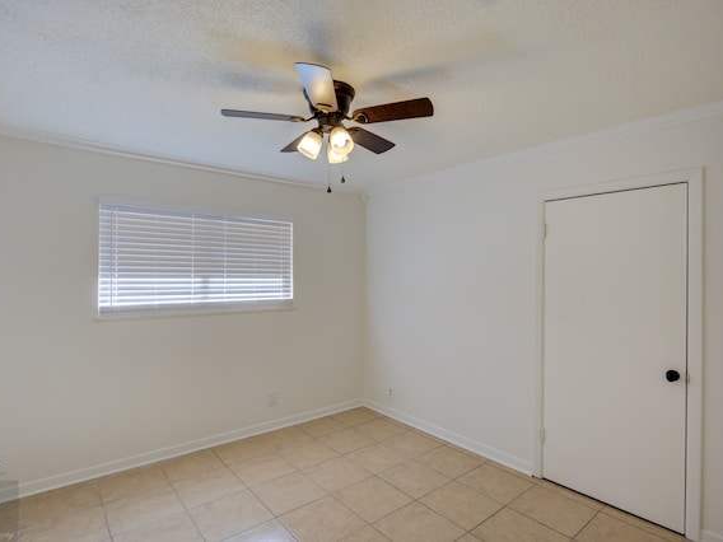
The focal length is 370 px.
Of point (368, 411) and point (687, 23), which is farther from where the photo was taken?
point (368, 411)

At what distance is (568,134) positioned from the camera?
260 centimetres

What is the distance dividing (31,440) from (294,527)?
1.94 meters

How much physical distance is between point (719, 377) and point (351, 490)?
2350mm

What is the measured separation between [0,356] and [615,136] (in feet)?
14.2

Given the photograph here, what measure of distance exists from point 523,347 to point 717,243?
1328 millimetres

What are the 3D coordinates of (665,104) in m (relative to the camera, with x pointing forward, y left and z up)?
(2.14, -1.71, 0.94)

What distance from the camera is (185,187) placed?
10.4 feet

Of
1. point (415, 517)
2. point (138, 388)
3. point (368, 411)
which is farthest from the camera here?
point (368, 411)

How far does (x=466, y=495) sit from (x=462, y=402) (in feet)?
2.86

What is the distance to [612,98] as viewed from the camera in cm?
207

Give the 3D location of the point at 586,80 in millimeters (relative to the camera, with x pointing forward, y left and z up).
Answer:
(1877, -1117, 947)

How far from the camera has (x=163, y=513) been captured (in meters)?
2.35

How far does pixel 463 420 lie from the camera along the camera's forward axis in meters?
3.36

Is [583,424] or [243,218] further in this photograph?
[243,218]

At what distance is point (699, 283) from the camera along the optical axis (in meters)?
2.18

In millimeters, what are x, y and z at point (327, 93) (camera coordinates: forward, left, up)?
(1584, 145, 757)

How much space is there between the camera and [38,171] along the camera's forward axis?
8.37ft

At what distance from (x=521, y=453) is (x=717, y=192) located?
2176mm

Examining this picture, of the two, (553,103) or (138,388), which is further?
(138,388)

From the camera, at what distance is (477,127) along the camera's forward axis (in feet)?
8.13

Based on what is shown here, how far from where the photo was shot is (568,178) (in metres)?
2.72

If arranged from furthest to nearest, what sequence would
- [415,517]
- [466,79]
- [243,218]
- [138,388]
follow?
[243,218] → [138,388] → [415,517] → [466,79]
